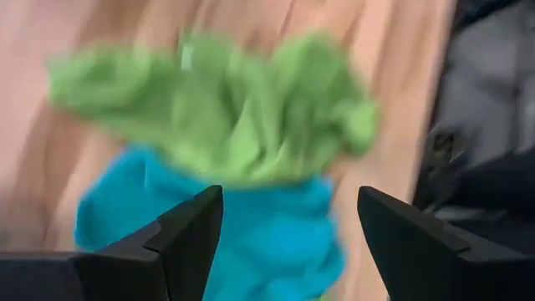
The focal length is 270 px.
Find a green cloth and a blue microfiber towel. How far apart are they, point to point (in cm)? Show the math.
Green cloth: at (247, 117), depth ≈ 24.5 cm
Blue microfiber towel: at (279, 259), depth ≈ 27.2 cm
Difference in the image plane ≈ 14.2 cm
Depth difference = 27.2 - 24.5 = 2.7 cm
Total distance = √(difference in the image plane² + depth difference²) = √(14.2² + 2.7²) = 14.5 cm
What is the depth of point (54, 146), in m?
0.231
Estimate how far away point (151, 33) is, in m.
0.262
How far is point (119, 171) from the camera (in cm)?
23.7
